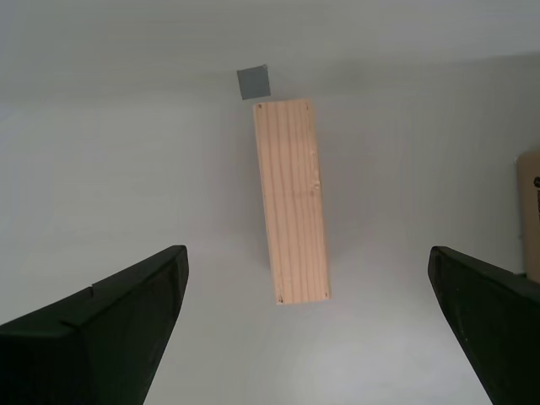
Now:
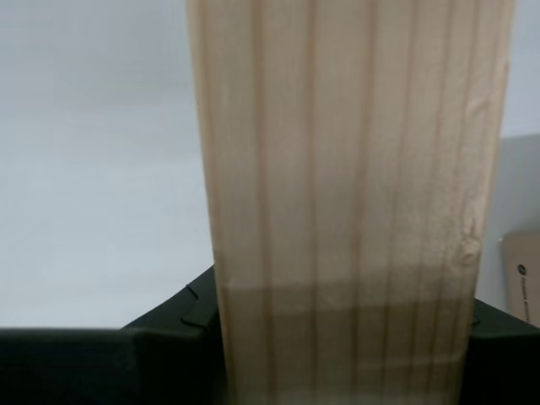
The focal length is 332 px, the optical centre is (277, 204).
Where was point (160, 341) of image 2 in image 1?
on the gripper
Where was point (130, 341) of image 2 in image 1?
on the gripper
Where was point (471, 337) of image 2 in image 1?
on the gripper
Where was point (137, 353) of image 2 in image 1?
on the gripper
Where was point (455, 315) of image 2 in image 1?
on the gripper
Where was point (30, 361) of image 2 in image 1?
on the gripper
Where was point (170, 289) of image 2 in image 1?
[182, 203]
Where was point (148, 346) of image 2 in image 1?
on the gripper
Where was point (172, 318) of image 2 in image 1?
on the gripper
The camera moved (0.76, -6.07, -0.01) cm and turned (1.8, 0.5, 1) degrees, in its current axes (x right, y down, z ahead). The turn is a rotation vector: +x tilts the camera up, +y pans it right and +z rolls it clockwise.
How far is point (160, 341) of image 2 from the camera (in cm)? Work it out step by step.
Same point in image 1: it moves with the camera, so can't triangulate
Depth: about 4.1 cm
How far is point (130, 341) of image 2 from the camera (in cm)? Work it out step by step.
Same point in image 1: it moves with the camera, so can't triangulate
Depth: about 3.4 cm
